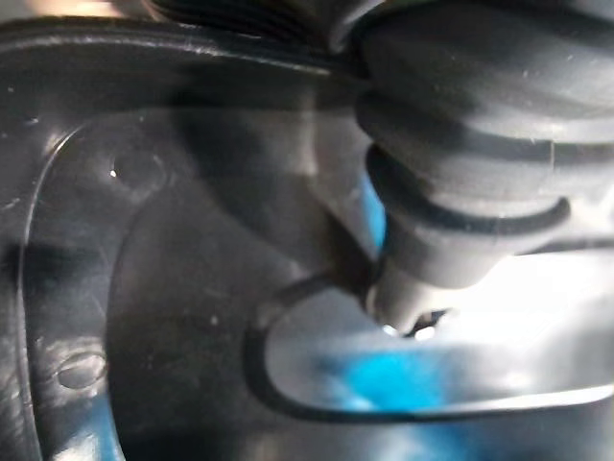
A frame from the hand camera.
The distance from the camera to the point at (44,133) exceeds that to the point at (483,183) by 2.7 cm.
The distance between the lens and the point at (35,50) is 6.0 cm.
From the viewpoint of this photo, the point at (466,139) is 6.1 cm away.
